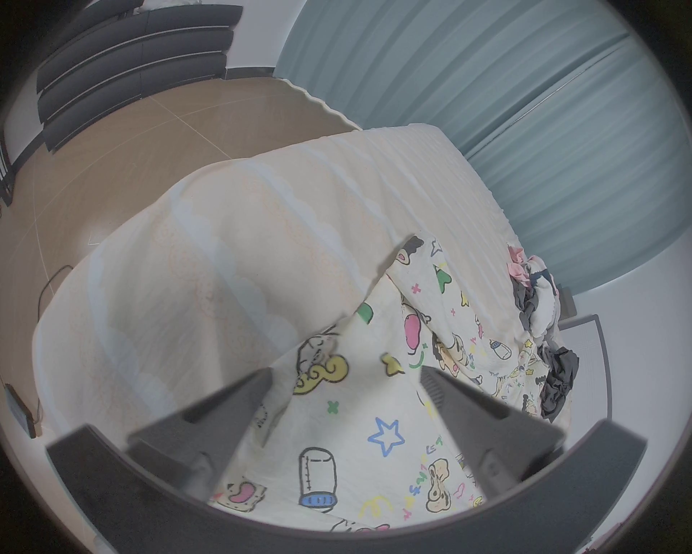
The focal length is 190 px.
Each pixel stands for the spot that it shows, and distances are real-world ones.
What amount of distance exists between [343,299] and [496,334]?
30.0 cm

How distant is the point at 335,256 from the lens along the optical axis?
5.78 inches

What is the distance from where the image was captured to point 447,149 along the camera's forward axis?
2.116 ft

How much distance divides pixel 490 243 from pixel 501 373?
1.204 ft

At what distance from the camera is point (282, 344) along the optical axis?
0.100m

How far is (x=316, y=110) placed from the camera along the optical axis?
1.101m

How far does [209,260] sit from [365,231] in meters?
0.132

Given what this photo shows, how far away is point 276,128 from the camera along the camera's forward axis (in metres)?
0.821

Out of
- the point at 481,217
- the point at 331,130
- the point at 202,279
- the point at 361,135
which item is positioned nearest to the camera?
the point at 202,279

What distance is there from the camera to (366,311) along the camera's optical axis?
0.452 ft

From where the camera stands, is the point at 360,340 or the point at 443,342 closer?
the point at 360,340

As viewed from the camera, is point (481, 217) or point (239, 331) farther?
point (481, 217)

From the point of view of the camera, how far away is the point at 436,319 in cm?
15.6

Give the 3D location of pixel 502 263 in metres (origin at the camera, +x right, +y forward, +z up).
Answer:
(0.442, 0.432, 0.036)

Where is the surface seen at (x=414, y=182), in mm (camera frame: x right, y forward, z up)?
(118, 291, 162)

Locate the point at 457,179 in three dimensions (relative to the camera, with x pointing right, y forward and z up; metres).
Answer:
(0.347, 0.489, 0.299)

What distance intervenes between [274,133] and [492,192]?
1459mm

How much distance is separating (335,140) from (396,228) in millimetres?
160

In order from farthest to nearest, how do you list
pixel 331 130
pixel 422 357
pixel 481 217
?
1. pixel 331 130
2. pixel 481 217
3. pixel 422 357

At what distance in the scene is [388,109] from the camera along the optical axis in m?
1.036

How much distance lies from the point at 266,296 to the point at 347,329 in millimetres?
55

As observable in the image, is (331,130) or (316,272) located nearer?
(316,272)

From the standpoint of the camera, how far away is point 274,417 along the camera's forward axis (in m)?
0.080
